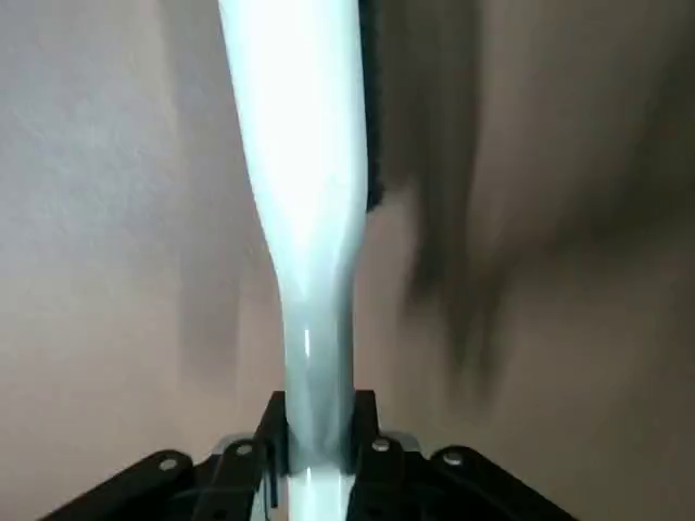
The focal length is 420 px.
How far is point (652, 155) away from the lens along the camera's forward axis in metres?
0.190

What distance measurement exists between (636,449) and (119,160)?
33.3 centimetres

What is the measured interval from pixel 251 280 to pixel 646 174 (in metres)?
0.197

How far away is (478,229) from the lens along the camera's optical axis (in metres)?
0.205

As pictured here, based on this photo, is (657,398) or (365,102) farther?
(657,398)

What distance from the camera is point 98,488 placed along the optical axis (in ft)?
0.310

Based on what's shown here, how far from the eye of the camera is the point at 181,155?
195mm

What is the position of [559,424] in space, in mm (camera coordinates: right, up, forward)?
(126, -98, 250)

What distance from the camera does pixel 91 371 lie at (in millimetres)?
242

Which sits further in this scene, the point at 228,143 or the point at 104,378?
the point at 104,378

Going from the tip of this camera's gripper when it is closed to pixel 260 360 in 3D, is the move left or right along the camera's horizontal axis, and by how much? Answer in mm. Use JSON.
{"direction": "left", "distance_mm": 42}

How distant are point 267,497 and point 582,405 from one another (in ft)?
0.679

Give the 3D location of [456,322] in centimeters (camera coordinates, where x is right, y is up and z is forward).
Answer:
(5.8, -3.2, 22.5)

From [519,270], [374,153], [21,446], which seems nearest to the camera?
[374,153]

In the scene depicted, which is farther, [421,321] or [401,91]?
[421,321]

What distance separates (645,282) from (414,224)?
0.124 m

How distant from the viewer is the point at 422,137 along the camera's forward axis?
7.42 inches

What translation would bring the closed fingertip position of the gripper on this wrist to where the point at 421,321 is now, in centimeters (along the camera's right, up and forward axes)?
(4.8, 2.3, 7.0)

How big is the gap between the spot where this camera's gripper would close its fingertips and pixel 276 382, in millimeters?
94

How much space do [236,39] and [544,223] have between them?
0.159 m

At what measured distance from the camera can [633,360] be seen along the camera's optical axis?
232 millimetres

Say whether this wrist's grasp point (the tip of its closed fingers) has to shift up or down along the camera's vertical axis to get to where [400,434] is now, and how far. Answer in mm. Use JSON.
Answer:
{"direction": "down", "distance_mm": 50}

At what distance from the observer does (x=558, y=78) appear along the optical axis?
0.178m

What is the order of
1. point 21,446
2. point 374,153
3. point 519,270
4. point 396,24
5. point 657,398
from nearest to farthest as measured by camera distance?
1. point 396,24
2. point 374,153
3. point 519,270
4. point 657,398
5. point 21,446

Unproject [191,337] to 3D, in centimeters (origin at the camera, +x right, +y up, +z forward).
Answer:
(-8.7, -4.1, 23.2)

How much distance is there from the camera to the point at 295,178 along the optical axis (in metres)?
0.122

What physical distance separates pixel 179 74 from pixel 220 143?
3.3 cm
